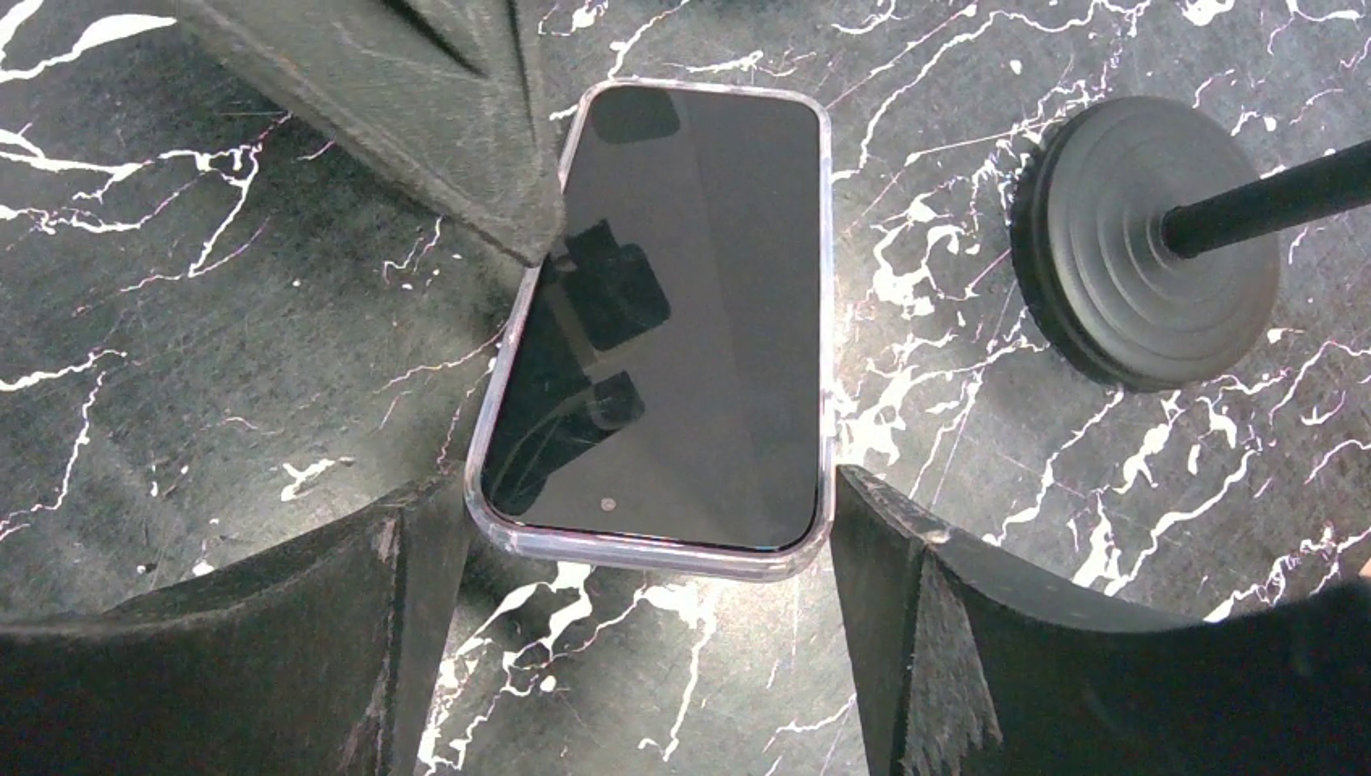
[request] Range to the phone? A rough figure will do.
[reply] around 14 centimetres
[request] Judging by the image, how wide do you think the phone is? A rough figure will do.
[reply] around 7 centimetres
